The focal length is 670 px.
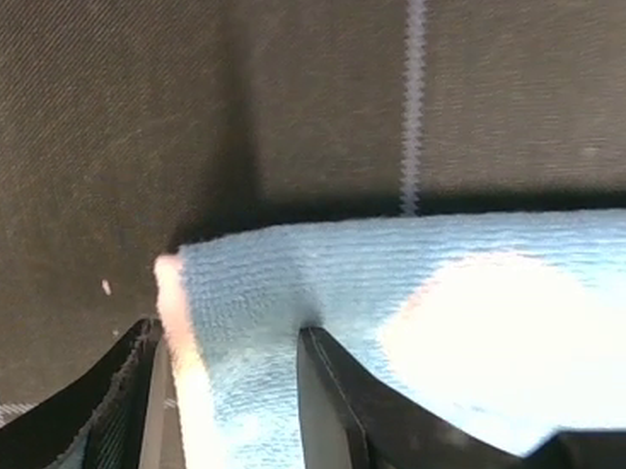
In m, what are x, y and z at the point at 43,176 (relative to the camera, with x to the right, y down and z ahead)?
(-0.058, -0.012, 0.139)

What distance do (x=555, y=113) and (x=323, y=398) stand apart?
7.8 cm

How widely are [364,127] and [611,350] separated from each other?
0.08m

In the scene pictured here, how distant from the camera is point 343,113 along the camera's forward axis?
13.8 centimetres

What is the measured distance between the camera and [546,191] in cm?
14.8

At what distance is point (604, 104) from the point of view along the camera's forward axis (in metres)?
0.14

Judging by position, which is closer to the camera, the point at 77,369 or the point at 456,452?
the point at 456,452

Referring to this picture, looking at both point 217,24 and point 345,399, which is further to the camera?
point 217,24

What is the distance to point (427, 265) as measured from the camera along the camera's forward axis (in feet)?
0.48

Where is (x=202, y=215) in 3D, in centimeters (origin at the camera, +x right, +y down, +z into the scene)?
(-2.4, -0.4, 14.5)

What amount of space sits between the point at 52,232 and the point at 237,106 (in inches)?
2.00

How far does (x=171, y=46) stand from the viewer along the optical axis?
12.9 cm

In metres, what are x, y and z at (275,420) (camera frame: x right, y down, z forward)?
(-0.009, 0.045, 0.162)

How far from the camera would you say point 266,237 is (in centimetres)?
14.5

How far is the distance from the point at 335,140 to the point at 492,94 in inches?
1.27

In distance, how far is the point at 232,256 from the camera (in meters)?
0.14

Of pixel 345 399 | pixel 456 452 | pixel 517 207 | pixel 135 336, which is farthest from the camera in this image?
pixel 517 207

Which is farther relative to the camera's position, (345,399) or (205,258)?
(205,258)

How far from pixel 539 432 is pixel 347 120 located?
0.10 metres

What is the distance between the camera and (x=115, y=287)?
15.1 cm

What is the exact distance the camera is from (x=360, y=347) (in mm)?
157

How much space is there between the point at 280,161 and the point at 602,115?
2.59 inches

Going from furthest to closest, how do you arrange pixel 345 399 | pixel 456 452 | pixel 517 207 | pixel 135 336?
1. pixel 517 207
2. pixel 135 336
3. pixel 345 399
4. pixel 456 452
